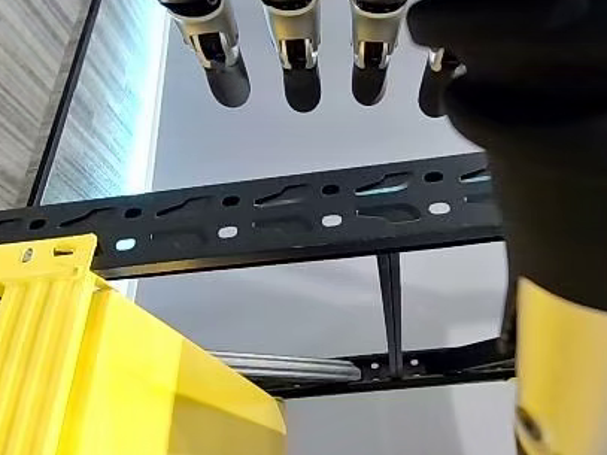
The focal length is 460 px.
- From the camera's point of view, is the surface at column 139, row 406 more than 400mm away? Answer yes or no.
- No.
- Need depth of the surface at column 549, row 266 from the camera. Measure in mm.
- 61mm.
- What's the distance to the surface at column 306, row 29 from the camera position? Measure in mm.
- 164mm.
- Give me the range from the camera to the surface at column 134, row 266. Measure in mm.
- 251mm.
